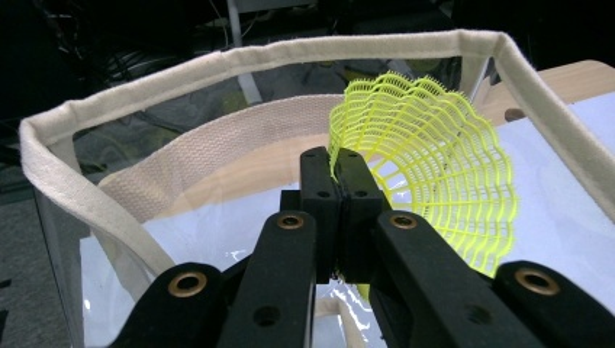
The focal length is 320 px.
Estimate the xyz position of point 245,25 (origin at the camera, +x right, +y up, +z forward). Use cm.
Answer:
(-32.8, 79.1, 166.4)

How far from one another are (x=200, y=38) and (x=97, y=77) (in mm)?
551

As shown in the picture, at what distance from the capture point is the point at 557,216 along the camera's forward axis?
31.3 centimetres

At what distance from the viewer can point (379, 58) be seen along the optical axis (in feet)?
0.45

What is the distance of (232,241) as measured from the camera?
0.29 meters

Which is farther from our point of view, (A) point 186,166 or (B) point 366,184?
(A) point 186,166

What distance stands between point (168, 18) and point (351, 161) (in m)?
1.54

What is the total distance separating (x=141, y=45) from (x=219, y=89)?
65.57 inches

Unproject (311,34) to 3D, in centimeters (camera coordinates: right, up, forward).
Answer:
(2.0, 80.6, 180.4)

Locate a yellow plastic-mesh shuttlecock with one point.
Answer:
(437, 180)

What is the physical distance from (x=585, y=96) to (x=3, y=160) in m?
1.49

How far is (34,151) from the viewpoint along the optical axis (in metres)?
0.09

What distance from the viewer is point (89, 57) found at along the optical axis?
1448 mm

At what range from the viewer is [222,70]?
13.3cm

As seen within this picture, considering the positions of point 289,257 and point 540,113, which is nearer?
point 289,257

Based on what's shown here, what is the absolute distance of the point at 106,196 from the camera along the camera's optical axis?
0.347 feet

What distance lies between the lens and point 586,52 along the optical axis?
1123mm

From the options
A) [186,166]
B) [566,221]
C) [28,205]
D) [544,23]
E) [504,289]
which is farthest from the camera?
[544,23]
